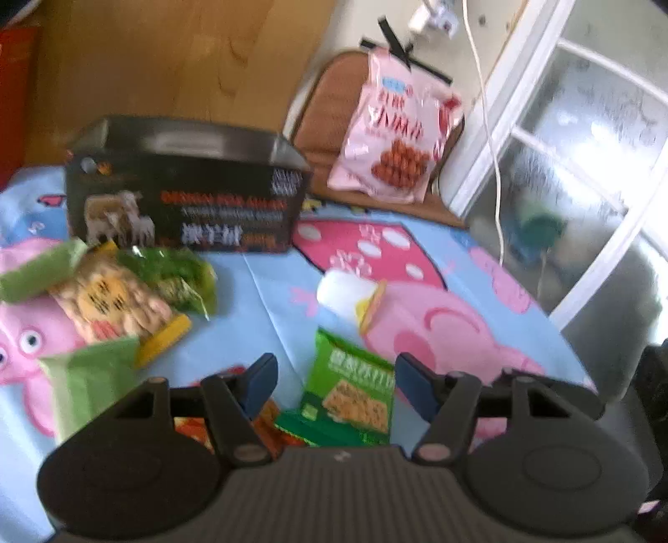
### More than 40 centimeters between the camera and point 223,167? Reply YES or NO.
NO

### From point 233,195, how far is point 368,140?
The direct distance between point 233,195 and point 368,140 works out to 28.2 centimeters.

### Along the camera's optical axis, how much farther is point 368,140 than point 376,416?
The camera's distance to point 368,140 is greater than its distance to point 376,416 by 25.8 centimeters.

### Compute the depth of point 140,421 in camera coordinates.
In this image, the depth of point 140,421 is roughly 6.3 centimeters.

